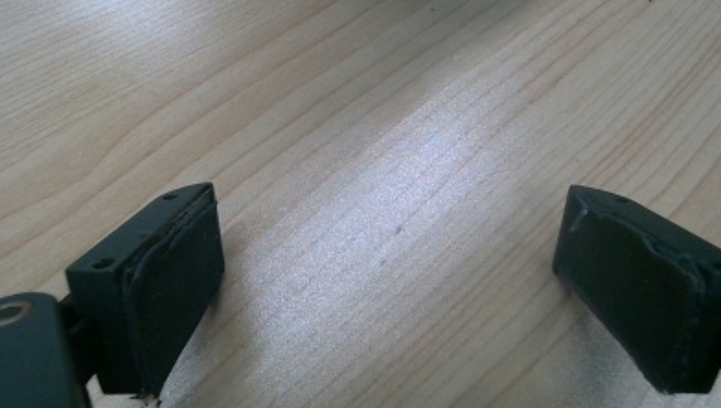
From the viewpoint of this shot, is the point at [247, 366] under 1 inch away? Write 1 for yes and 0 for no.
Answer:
0
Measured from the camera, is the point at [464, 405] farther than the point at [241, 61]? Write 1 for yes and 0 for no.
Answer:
0
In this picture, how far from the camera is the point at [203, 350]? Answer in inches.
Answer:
about 4 inches
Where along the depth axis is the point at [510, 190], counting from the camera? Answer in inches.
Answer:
about 4 inches
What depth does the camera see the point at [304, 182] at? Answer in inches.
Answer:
about 4 inches
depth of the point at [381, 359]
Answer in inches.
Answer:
about 4 inches
